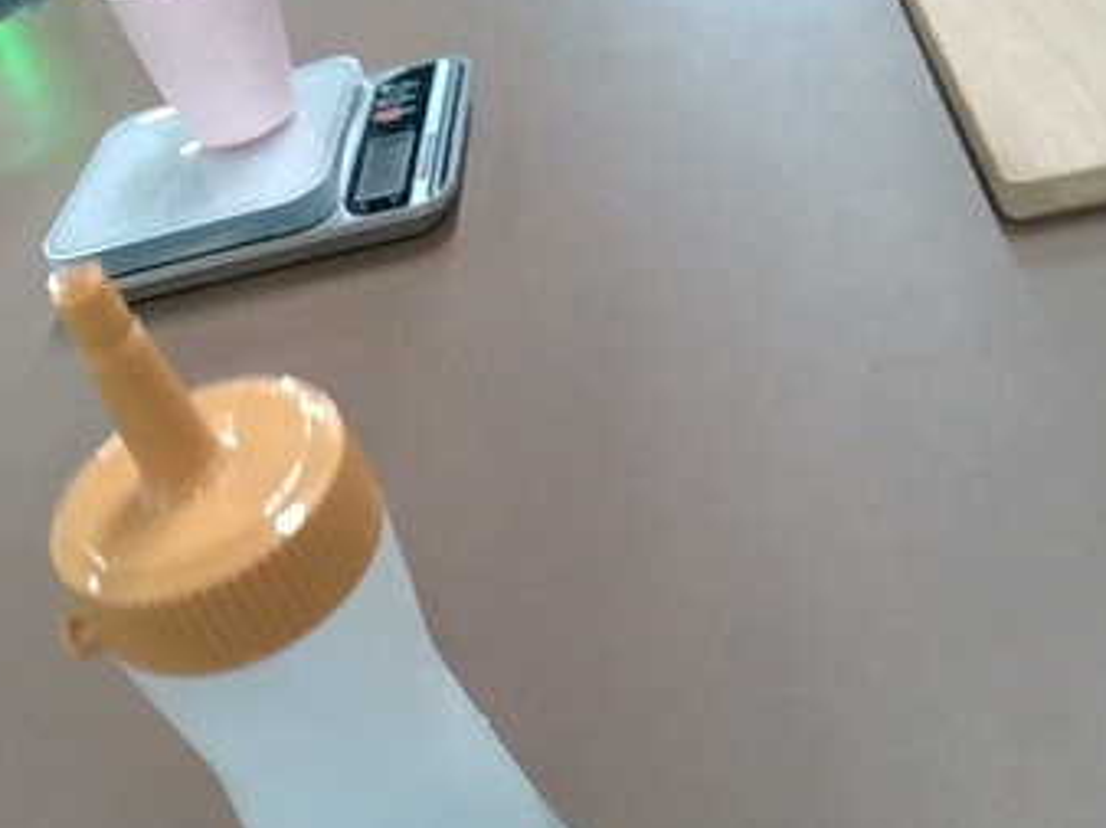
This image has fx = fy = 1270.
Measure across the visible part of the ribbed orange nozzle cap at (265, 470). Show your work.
Real size ~ 5.0 cm
Endpoints: (84, 469), (372, 472)
Apparent size = sqrt((372 - 84)**2 + (472 - 469)**2) = 288 px
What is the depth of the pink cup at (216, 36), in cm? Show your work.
Real size ~ 6.5 cm
Endpoints: (146, 63), (281, 13)
Apparent size = sqrt((281 - 146)**2 + (63 - 13)**2) = 144 px
Depth = focal length * real size / apparent size = 1270 * 6.5 / 144 = 57.3 cm
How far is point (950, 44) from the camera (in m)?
0.50
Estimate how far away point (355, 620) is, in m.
0.20
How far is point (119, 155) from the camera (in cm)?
64.9
